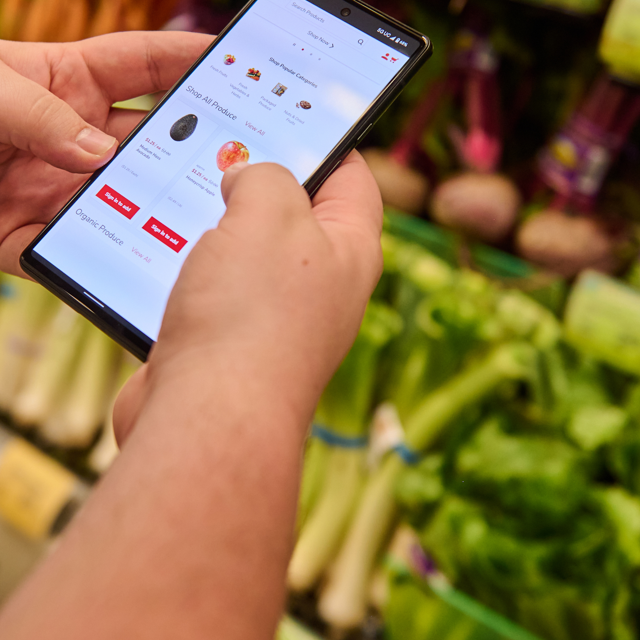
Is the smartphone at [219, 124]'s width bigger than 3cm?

Yes.

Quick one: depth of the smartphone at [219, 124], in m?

Maybe 0.338m.

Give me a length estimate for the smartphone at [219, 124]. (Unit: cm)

About 15.3cm.

